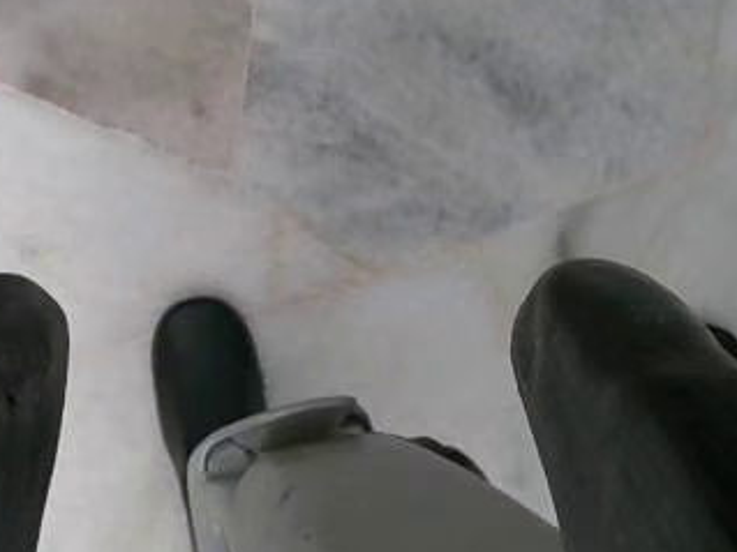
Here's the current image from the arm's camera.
How far away does the spot at x=100, y=172 sit from the point where this was shot?
About 23.2 in from the camera.
How far away does the spot at x=587, y=382 sit from the point where this was shot?
The camera is 3.5 in from the spot at x=587, y=382.
Seen from the camera, which is farther off, the spot at x=273, y=379 or the spot at x=276, y=428?
I'd go with the spot at x=273, y=379.
nearer the camera? the spot at x=659, y=439 or the spot at x=100, y=379
The closer one is the spot at x=659, y=439.
What is the distance between the camera and the spot at x=687, y=213?
Looks like 26.4 in.
Work out how far the spot at x=687, y=213 is from the spot at x=587, y=382.
24.2 in or so.
Estimate the real-world distance between the spot at x=273, y=379 and the spot at x=100, y=172.
The distance is about 7.0 in.
